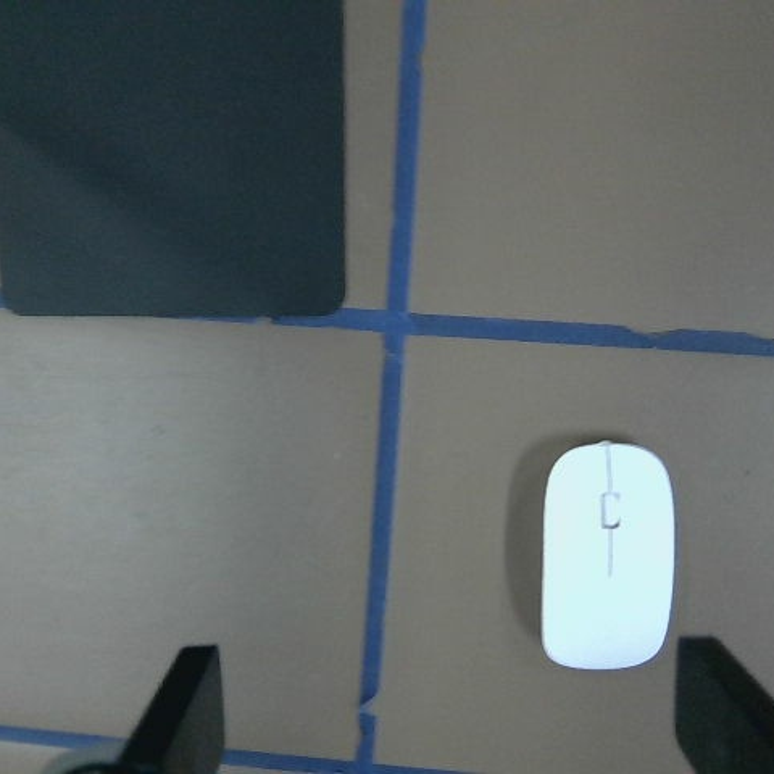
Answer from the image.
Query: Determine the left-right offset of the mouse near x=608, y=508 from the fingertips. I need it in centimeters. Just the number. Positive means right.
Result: 8.7
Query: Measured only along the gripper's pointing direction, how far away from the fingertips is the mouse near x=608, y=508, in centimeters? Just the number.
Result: 18.0
